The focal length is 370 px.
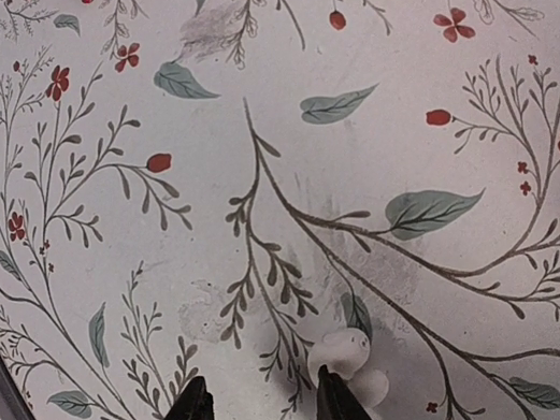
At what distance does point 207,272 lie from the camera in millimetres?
125

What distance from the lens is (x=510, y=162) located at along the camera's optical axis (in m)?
0.101

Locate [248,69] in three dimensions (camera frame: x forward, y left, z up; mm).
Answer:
(126, 11, 51)

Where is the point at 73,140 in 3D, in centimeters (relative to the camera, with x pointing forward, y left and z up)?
(14.6, 9.3, 3.2)

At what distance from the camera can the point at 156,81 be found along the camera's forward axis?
0.136 metres

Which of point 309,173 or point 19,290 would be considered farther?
point 19,290

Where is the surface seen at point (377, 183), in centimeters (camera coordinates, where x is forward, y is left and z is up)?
(11.2, -3.1, 0.8)

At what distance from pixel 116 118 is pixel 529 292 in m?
0.167

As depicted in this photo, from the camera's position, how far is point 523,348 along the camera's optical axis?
0.312 ft

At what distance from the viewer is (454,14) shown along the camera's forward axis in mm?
107

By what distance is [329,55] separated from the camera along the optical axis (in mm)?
118

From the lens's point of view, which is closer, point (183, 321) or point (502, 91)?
point (502, 91)

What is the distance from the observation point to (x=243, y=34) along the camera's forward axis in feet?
0.417

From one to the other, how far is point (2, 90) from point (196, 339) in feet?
0.610

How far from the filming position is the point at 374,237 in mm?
111

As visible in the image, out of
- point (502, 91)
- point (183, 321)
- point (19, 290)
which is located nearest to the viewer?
point (502, 91)

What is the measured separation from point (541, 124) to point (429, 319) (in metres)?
0.074

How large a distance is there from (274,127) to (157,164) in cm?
4.7

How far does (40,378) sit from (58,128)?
0.127 metres

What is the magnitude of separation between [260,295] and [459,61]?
0.339 ft

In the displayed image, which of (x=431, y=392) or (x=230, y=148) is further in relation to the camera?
(x=230, y=148)

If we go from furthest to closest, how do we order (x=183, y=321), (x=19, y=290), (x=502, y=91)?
(x=19, y=290), (x=183, y=321), (x=502, y=91)

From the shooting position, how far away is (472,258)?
102mm
